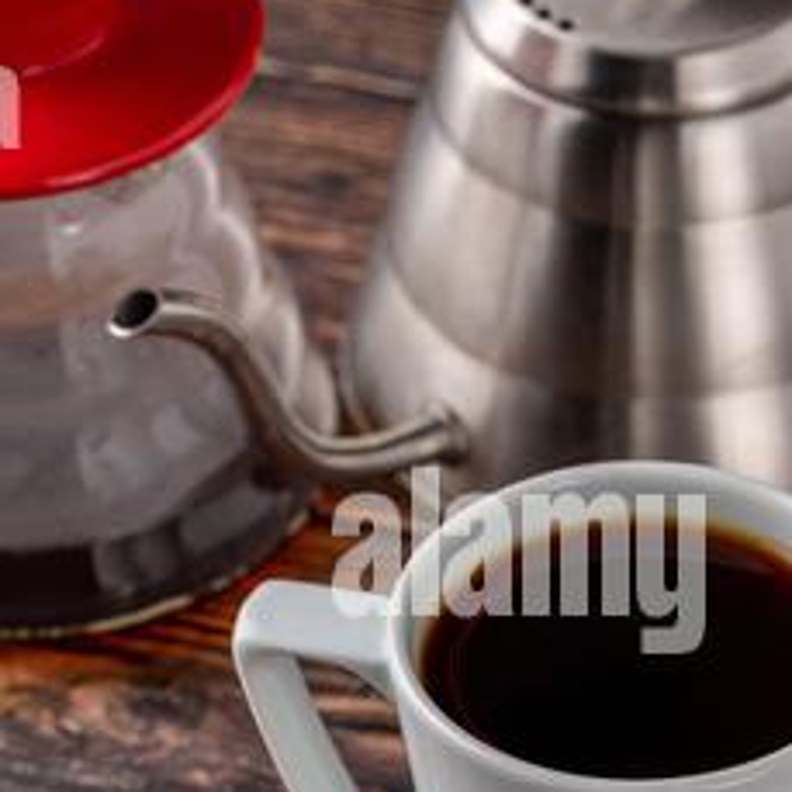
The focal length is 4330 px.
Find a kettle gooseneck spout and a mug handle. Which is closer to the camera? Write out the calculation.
Kettle gooseneck spout: at (274, 409), depth ≈ 90.8 cm
Mug handle: at (319, 766), depth ≈ 80.4 cm
Compare the depths: 80.4 < 90.8
Closer to the camera: mug handle
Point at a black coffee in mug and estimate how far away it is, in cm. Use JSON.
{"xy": [631, 683], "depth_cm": 77.9}
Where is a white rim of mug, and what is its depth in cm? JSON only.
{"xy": [696, 779], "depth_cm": 73.1}
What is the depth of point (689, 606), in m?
0.788
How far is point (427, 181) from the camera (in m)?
0.928
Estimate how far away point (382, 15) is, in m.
1.092
